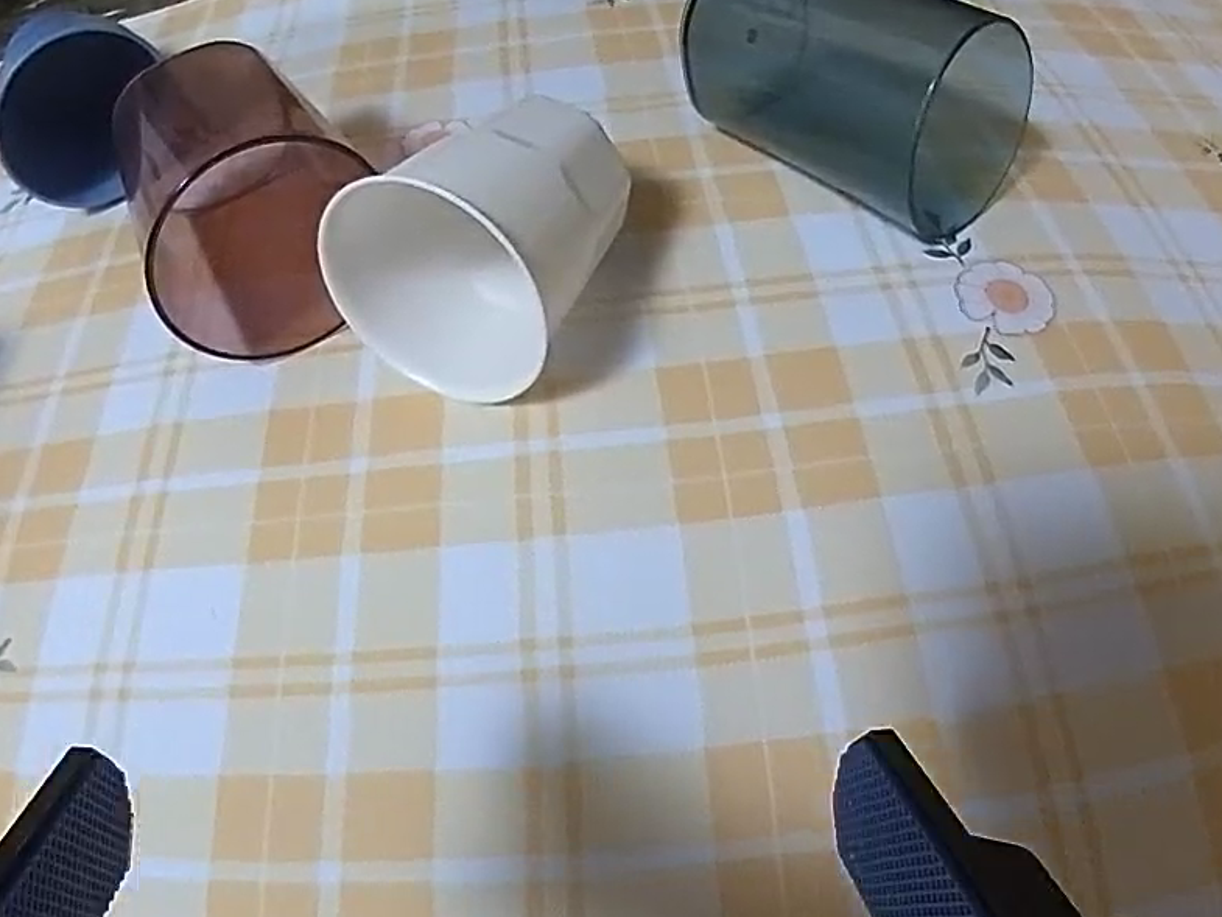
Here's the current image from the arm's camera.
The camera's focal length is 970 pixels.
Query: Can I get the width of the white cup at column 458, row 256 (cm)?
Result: Approximately 8.1 cm
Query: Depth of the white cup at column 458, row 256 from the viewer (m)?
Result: Approximately 0.235 m
